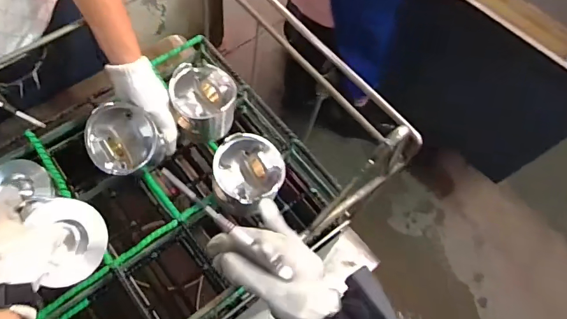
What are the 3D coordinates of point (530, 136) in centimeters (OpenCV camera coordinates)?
(74.4, -6.7, 129.4)

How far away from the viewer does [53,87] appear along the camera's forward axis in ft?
2.715

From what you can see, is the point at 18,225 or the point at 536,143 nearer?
the point at 18,225

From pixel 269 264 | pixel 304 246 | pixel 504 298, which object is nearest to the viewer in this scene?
pixel 269 264

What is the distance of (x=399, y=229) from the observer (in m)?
1.580

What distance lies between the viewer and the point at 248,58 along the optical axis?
178.7 cm

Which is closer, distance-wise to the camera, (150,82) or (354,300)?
(354,300)

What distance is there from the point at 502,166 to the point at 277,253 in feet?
4.114

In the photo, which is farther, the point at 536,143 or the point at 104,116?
the point at 536,143

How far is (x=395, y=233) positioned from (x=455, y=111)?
0.501 m

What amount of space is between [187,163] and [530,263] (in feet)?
4.498

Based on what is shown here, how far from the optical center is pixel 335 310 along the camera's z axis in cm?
41.7

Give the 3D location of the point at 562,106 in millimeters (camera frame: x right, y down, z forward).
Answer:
(739, -140, 1150)

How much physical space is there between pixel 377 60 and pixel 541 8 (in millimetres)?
977

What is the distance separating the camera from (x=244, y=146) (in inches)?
26.43

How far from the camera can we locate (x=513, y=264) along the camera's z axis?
148.3 centimetres

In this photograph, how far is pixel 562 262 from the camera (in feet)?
4.955

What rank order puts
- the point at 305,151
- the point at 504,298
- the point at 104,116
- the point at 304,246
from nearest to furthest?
1. the point at 304,246
2. the point at 104,116
3. the point at 305,151
4. the point at 504,298

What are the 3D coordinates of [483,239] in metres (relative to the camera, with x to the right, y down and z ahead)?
(0.715, 0.293, 1.505)

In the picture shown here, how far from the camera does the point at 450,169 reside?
1.524 m

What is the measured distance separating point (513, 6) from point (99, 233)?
79.67 inches

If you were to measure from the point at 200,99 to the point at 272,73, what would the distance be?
41.87 inches

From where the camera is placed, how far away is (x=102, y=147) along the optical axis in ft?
1.989
